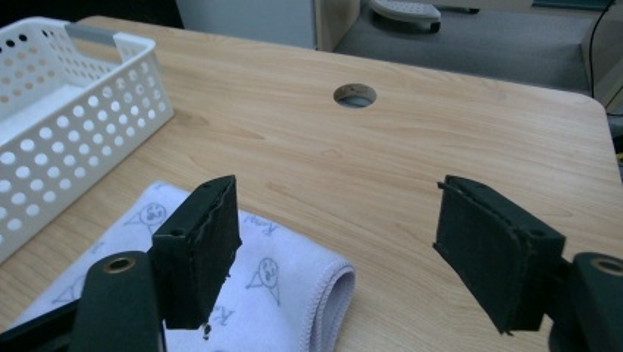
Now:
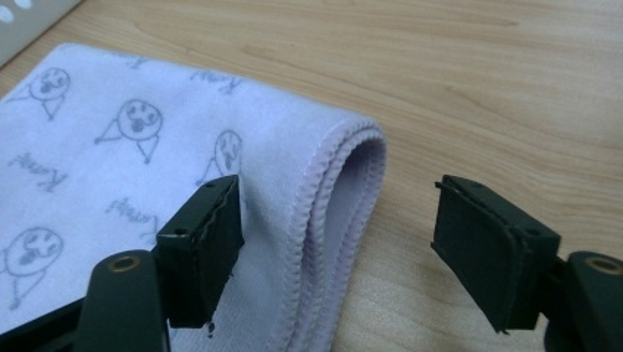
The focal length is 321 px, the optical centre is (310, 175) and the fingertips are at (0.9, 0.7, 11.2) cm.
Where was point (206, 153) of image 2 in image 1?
[253, 268]
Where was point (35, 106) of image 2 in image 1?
[144, 229]
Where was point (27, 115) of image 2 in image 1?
[138, 234]
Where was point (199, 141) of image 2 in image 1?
[248, 260]
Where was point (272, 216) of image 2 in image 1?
[295, 312]
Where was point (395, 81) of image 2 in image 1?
[365, 217]
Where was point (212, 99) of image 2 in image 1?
[257, 236]
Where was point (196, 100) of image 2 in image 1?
[247, 234]
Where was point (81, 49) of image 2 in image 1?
[171, 190]
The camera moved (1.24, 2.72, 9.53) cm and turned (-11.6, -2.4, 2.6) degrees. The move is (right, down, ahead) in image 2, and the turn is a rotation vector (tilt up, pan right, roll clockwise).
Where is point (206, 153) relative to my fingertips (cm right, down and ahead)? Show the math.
Match in image 1: (253, 268)
Lens distortion: small
Without the rotation = (253, 268) rotated by (11.6, 2.4, -2.6) degrees = (271, 202)
Parallax in x = 271 - 206 = 65 px
Pixels from centre = 271 - 310 = -39 px
Depth = (focal length × move right - pixels from centre × move ahead) / parallax = (321 × 1.24 - (-39) × 9.53) / 65 = (398.04 - (-371.67)) / 65 = 769.71 / 65 = 11.8 cm
Right of the camera = (x - centre x) × depth / focal length = (206 - 310) × 11.8 / 321 = -3.8 cm
Down from the camera = (y - centre y) × depth / focal length = (153 - 175) × 11.8 / 321 = -0.8 cm
Offset = (right, down, depth) - fingertips = (-3.8, -0.8, 11.8) - (0.9, 0.7, 11.2) = (-4.7, -1.5, 0.6) cm
Between the fingers? maybe
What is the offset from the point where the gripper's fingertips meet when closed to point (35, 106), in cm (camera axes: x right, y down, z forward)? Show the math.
Match in image 1: (144, 229)
Lens distortion: small
Without the rotation = (144, 229) rotated by (11.6, 2.4, -2.6) degrees = (164, 170)
Parallax in x = 164 - 35 = 129 px
Pixels from centre = 164 - 310 = -146 px
Depth = (focal length × move right - pixels from centre × move ahead) / parallax = (321 × 1.24 - (-146) × 9.53) / 129 = (398.04 - (-1391.38)) / 129 = 1789.42 / 129 = 13.9 cm
Right of the camera ≈ -12.1 cm
Down from the camera ≈ -3.0 cm
Offset = (right, down, depth) - fingertips = (-12.1, -3.0, 13.9) - (0.9, 0.7, 11.2) = (-13.0, -3.7, 2.7) cm
Between the fingers? no
